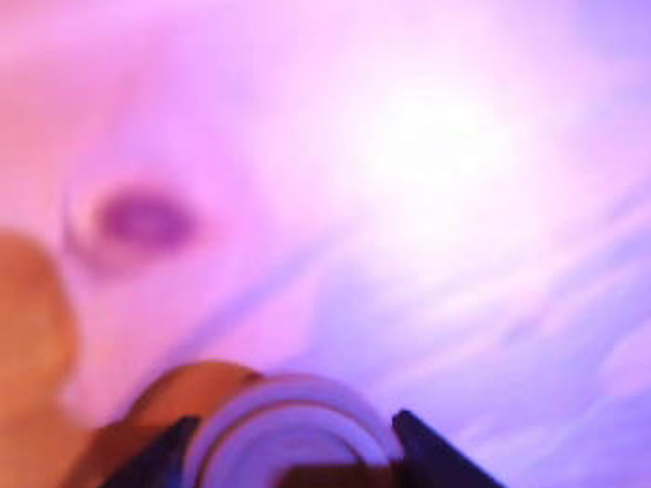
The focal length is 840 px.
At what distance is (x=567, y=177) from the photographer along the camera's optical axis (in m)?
0.155

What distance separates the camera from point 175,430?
120mm

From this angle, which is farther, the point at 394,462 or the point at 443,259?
the point at 443,259

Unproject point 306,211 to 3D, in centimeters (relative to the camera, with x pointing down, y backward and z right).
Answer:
(-0.6, -14.8, -0.3)

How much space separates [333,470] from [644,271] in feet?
0.250

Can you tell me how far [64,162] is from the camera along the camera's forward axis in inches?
5.60

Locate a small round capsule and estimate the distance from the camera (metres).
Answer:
[289,485], 0.111 metres

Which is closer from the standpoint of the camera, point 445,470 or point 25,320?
point 445,470

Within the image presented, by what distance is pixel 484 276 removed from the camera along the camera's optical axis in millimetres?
153

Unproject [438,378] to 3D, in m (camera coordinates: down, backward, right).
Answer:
(0.024, -0.153, 0.020)

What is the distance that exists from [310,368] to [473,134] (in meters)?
0.051

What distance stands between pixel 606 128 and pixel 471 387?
5.2cm

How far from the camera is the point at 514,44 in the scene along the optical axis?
6.02 inches

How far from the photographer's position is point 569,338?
0.156m

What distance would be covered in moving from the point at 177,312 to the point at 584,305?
7.3 centimetres

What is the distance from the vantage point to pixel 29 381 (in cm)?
14.2

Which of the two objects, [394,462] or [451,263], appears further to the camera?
[451,263]

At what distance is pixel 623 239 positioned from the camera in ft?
0.514
